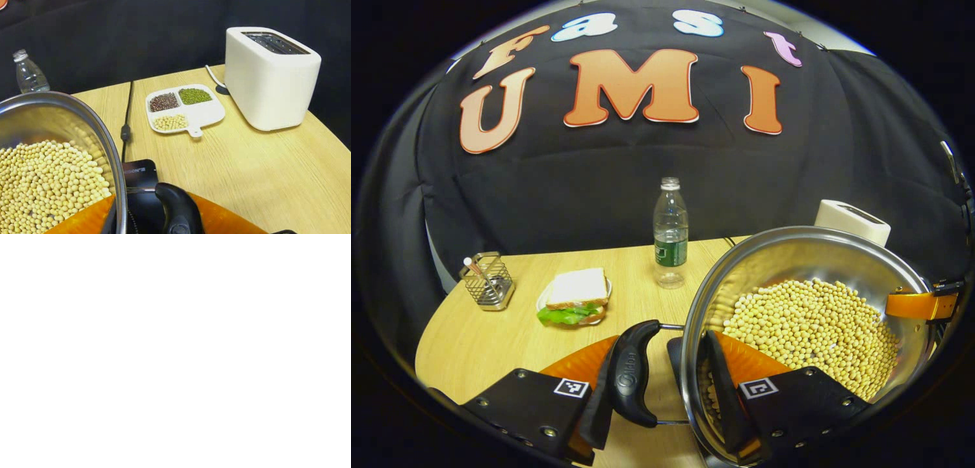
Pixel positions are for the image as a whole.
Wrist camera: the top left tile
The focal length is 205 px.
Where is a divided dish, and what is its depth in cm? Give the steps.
Location: (182, 108)
Endpoints: (148, 118), (222, 105)
Apparent size = sqrt((222 - 148)^2 + (118 - 105)^2) = 75 px
Actual size ≈ 16.1 cm
Distance = focal length * actual size / apparent size = 205 * 16.1 / 75 = 44.0 cm
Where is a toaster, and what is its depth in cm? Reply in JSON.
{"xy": [272, 77], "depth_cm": 27.1}
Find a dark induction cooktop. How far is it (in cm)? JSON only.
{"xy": [140, 172], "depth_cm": 26.5}
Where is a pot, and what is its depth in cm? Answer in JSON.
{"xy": [27, 127], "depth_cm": 21.4}
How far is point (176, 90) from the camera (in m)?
0.510
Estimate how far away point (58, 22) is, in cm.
53.2
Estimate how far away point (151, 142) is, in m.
0.384
